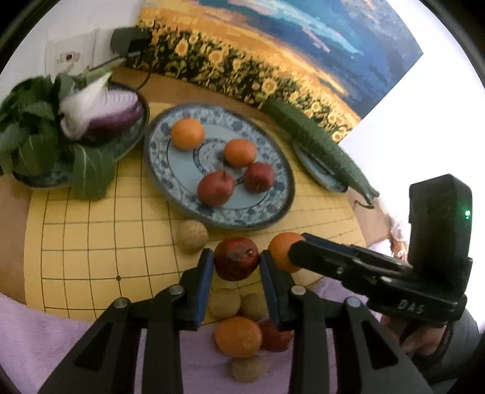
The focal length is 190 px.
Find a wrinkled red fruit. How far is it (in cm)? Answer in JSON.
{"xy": [236, 256], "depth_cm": 11.3}
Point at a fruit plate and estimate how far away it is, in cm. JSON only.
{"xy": [177, 171], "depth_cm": 16.6}
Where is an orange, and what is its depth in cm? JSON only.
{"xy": [238, 335], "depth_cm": 9.6}
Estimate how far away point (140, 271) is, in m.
0.118
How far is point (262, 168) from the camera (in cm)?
18.1
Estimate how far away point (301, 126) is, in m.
0.255
